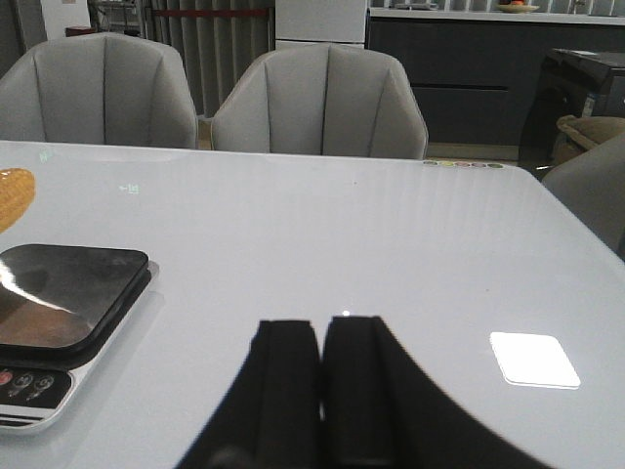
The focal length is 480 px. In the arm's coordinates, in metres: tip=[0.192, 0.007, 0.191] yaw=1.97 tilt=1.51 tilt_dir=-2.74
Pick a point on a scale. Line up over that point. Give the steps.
Scale: pixel (59, 304)
Spot straight below the gripper: (322, 355)
Offset right in the picture ≈ -0.200 m
Offset up in the picture ≈ 0.224 m
Picture right, in the arm's axes = (cos(yaw), sin(yaw)) = (cos(1.97), sin(1.97)) = (-0.389, 0.921)
Picture up, in the arm's axes = (-sin(yaw), cos(yaw)) = (-0.921, -0.389)
Move = offset right · picture right + offset up · picture up = -0.200 · (-0.389, 0.921) + 0.224 · (-0.921, -0.389) = (-0.129, -0.271) m
New position = tip + move = (0.192, 0.007) + (-0.129, -0.271) = (0.063, -0.264) m
Distance to move = √((-0.129)² + (-0.271)²) = 0.300 m
Lined up before moving (within 0.02 m)? 0.300 ≥ 0.02, so no
